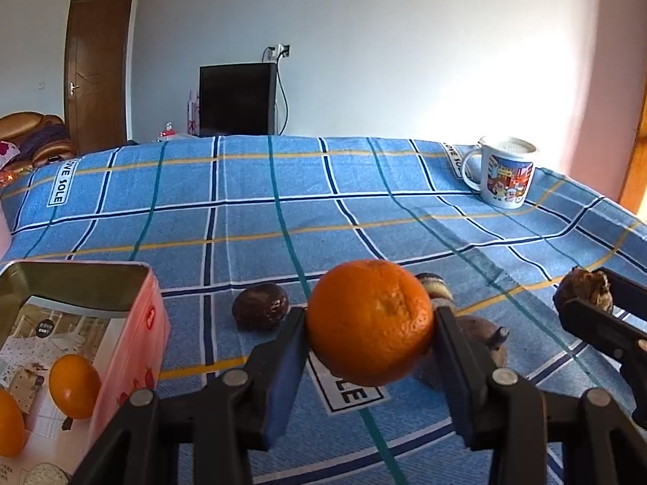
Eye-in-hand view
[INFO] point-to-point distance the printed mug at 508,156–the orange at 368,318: 41.0 cm
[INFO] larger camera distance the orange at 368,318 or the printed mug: the printed mug
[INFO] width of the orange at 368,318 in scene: 4.2 cm
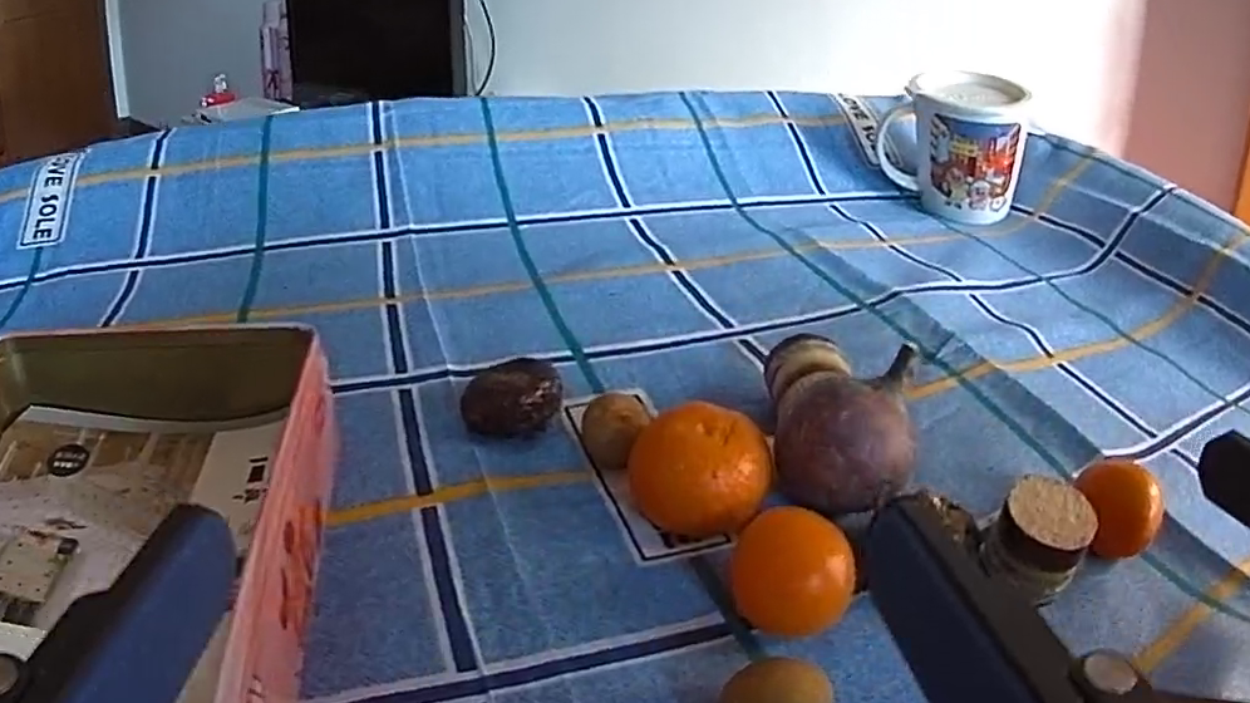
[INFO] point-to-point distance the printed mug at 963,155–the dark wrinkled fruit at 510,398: 39.5 cm
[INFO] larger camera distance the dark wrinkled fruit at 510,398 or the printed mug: the printed mug
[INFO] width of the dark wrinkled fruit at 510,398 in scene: 3.8 cm
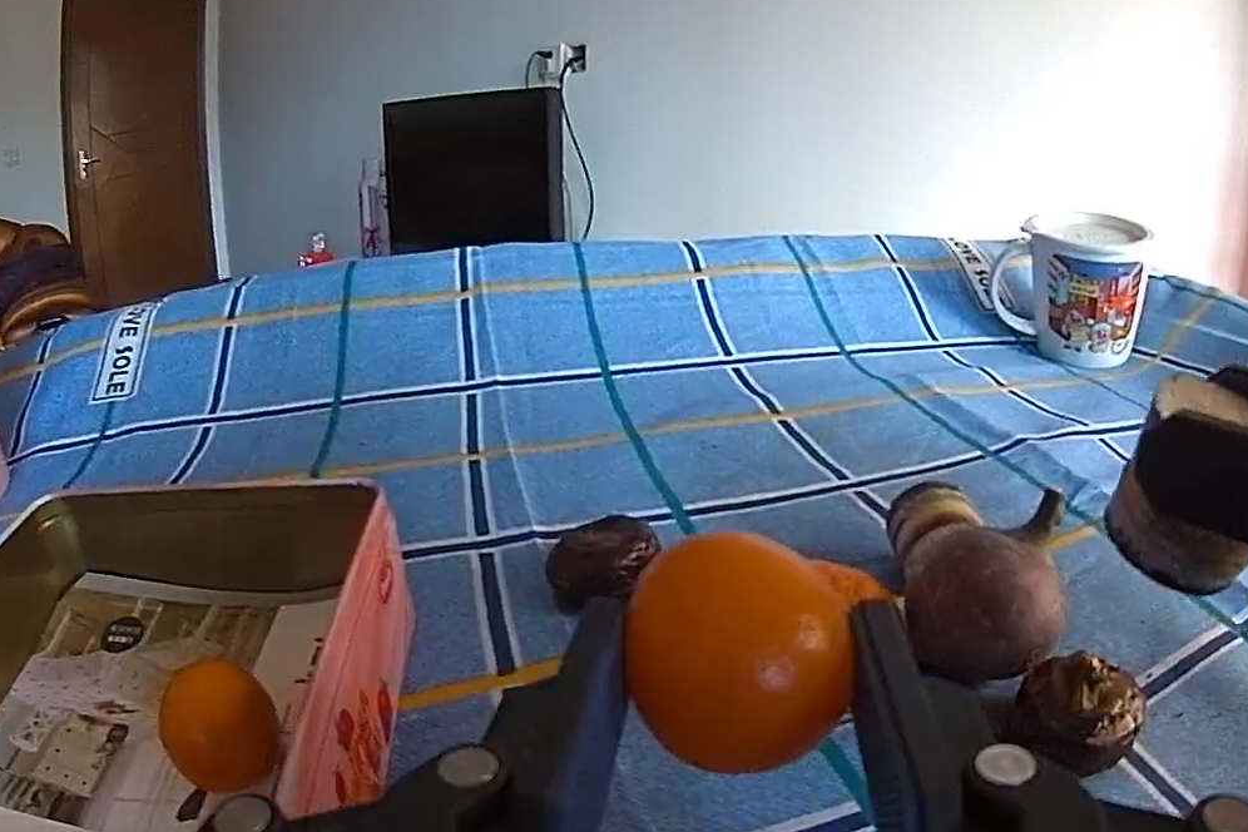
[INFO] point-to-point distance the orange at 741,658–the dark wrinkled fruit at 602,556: 14.3 cm
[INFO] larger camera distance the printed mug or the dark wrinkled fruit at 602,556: the printed mug
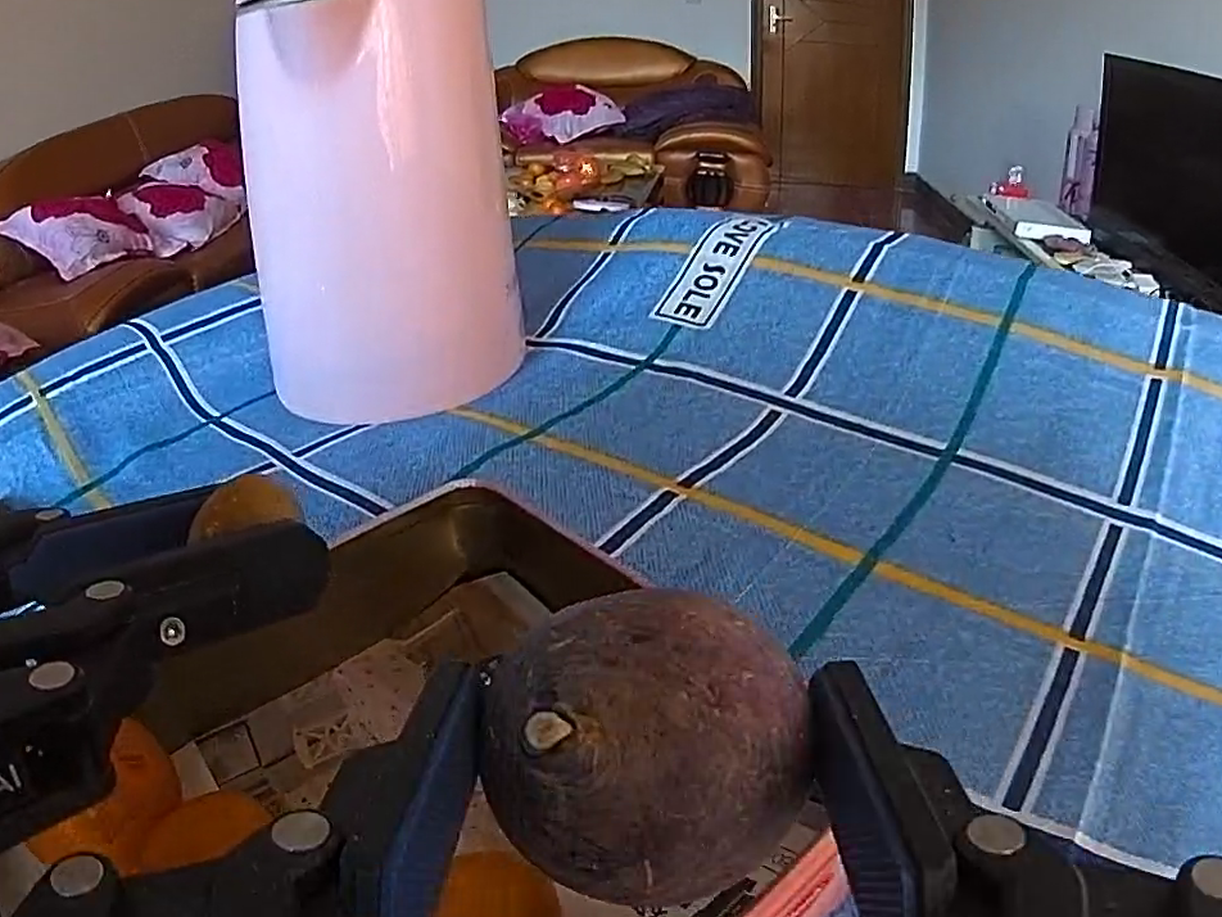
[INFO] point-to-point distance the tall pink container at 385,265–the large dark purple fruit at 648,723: 28.9 cm
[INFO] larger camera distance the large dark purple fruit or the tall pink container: the tall pink container
